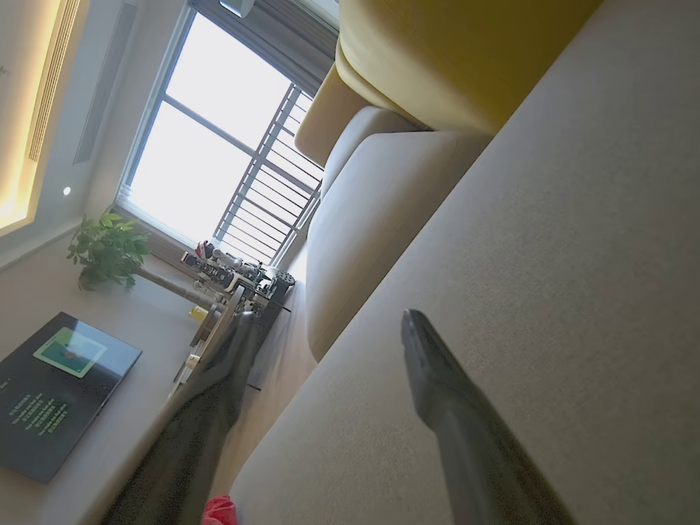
What distance is the point at column 40, row 342 from the camera at?
8.2 feet
Range to the point at column 74, row 187?
11.8 feet
In this photo, does the point at column 282, row 43 lie less than 4.6 feet from the point the shot was taken from?
No
Distance of the point at column 162, row 310 from the lens?
11.6 feet
how far is the point at column 21, row 57 from the point at column 295, row 265 in real life
9.1 feet
